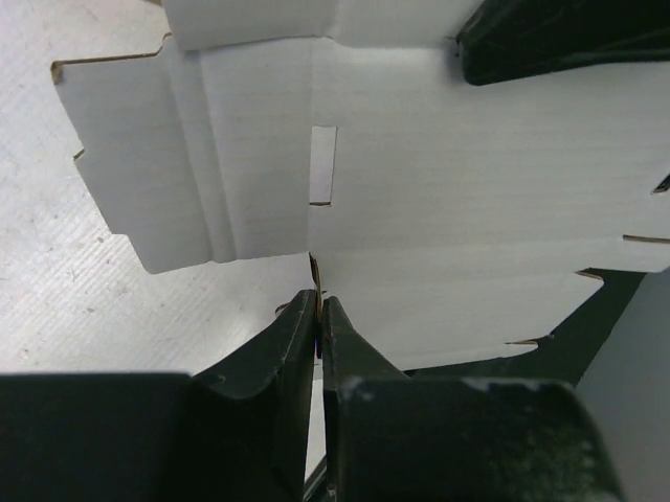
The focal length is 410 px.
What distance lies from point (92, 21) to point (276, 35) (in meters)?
0.200

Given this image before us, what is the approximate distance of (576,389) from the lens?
34.8 cm

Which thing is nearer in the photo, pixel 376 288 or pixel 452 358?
pixel 376 288

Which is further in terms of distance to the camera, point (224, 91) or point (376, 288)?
point (376, 288)

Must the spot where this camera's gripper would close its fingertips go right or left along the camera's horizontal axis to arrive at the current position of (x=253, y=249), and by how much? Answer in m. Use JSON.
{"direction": "left", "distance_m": 0.023}

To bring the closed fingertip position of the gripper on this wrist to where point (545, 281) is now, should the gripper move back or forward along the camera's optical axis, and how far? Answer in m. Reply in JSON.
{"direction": "forward", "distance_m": 0.036}

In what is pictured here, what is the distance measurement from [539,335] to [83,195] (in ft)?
0.883

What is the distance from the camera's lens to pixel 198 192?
12.3cm

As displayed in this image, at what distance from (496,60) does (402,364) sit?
193mm

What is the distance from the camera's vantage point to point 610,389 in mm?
362

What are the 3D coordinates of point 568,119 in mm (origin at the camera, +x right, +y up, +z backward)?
(67, 38, -115)

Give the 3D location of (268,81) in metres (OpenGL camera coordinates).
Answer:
(-0.015, 0.042, -0.098)

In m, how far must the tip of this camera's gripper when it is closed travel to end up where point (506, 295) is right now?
0.096

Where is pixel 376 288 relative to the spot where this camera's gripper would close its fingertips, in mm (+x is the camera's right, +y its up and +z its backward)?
(23, 3, -25)

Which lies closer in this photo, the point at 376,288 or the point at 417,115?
the point at 417,115

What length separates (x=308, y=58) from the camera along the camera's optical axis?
9.5 centimetres

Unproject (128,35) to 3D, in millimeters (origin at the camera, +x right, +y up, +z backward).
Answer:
(-117, 126, -232)

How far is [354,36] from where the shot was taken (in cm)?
9.2

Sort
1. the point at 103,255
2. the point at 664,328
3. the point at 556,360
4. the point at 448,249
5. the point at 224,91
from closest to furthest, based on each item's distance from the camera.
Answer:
the point at 224,91, the point at 448,249, the point at 103,255, the point at 556,360, the point at 664,328

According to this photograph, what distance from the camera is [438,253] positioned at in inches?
6.28

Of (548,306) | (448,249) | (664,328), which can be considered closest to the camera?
(448,249)

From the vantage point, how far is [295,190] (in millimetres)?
127

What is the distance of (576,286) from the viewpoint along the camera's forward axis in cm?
19.2

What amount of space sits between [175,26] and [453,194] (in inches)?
3.62

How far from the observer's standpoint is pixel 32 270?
0.720 ft

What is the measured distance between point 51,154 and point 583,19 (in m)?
0.247

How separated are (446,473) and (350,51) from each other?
91 mm
